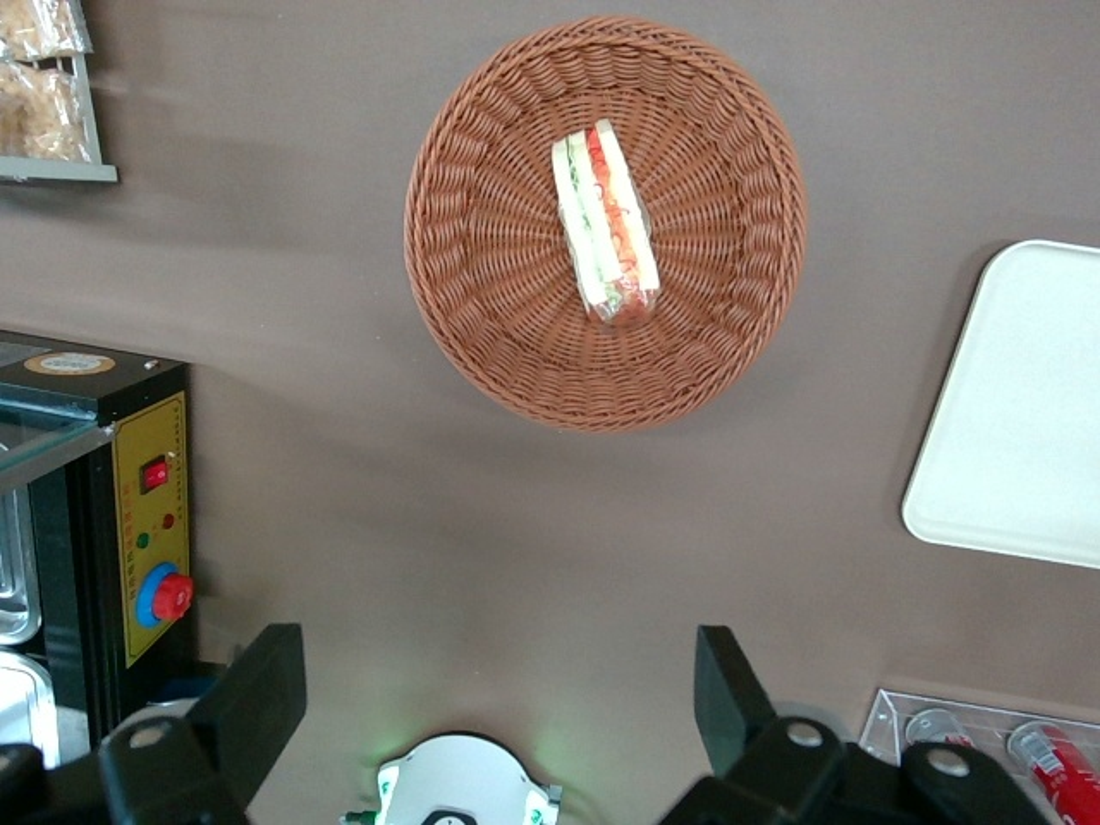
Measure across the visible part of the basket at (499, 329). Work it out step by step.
Real size ~ 28.8 cm
Edges: (404, 224), (805, 224)
Size in the image = 805 - 404 = 401 px
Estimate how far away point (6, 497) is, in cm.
52.6
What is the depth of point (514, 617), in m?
0.656
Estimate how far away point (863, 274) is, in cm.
53.2
